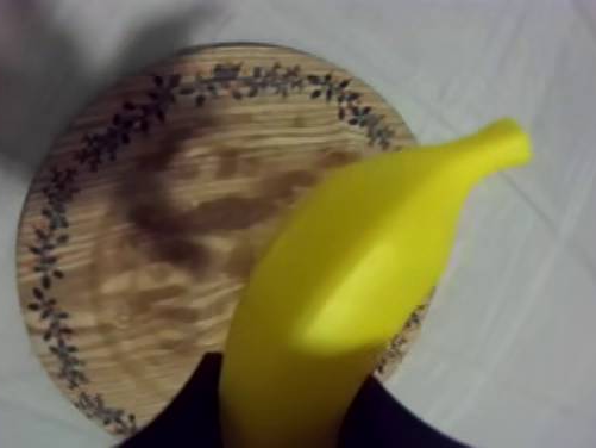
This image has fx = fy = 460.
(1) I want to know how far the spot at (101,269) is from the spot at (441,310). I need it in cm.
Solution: It comes to 29.4 cm.
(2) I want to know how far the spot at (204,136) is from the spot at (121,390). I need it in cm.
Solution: It comes to 19.0 cm.
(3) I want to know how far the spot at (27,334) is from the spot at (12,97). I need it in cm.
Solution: It comes to 15.8 cm.
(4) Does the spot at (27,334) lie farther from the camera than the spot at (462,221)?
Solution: No
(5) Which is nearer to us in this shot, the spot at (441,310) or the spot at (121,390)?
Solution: Going with the spot at (121,390).
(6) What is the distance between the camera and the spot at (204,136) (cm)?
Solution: Close to 28.5 cm.
